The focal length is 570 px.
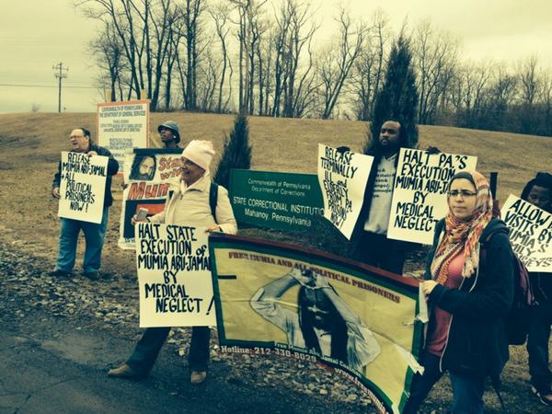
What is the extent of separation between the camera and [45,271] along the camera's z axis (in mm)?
8102

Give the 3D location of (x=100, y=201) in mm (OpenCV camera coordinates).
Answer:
(-2404, -69, 7766)

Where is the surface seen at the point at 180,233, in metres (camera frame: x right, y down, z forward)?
(-0.76, 0.21, 4.53)

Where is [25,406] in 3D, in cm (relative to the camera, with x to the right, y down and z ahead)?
(-185, 147, 417)

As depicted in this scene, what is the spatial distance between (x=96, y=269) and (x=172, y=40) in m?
60.4

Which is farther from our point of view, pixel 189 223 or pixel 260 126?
pixel 260 126

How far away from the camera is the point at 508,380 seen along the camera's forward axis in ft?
16.6

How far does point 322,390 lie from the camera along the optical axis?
462cm

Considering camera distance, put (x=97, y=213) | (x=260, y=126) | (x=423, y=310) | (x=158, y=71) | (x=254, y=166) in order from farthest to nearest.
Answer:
(x=158, y=71)
(x=260, y=126)
(x=254, y=166)
(x=97, y=213)
(x=423, y=310)

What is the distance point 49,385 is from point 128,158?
160 inches

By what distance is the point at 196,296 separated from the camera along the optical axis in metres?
4.58

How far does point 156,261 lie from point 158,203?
353cm

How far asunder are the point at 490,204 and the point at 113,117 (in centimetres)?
930

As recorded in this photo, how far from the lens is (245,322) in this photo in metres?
4.27

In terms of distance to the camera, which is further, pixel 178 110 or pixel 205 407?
pixel 178 110

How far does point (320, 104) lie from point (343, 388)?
64.6m

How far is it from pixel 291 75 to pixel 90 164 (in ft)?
197

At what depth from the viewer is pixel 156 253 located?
4570mm

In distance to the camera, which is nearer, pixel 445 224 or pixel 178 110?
pixel 445 224

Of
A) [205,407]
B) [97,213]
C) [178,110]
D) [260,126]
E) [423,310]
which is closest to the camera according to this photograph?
[423,310]

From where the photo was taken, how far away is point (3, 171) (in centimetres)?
2183

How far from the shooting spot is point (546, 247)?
15.6 ft

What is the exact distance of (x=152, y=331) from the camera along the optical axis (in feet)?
15.2
